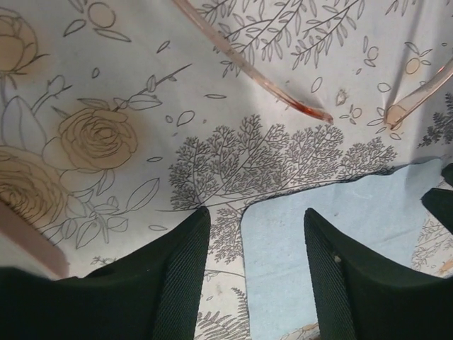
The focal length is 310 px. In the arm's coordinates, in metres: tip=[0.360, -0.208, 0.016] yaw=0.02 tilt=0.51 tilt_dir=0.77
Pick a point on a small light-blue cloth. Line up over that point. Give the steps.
Small light-blue cloth: pixel (371, 207)
Where the gripper would land: (250, 200)
Offset right in the picture: about 0.082 m
Offset up in the picture: about -0.026 m
Picture right, in the arm's axes = (cos(yaw), sin(yaw)) = (cos(0.02), sin(0.02)) = (1.000, 0.020)
Picture up, in the arm's axes = (-sin(yaw), cos(yaw)) = (-0.020, 1.000)
Move = offset right * picture right + offset up * picture up = 0.082 * (1.000, 0.020) + (-0.026) * (-0.020, 1.000) = (0.083, -0.024) m
New position = tip + move = (0.360, -0.208) + (0.083, -0.024) = (0.443, -0.232) m
Distance to move = sqrt(0.083^2 + (-0.024)^2) = 0.086 m
Lined up already (within 0.02 m)? 0.086 >= 0.02, so no
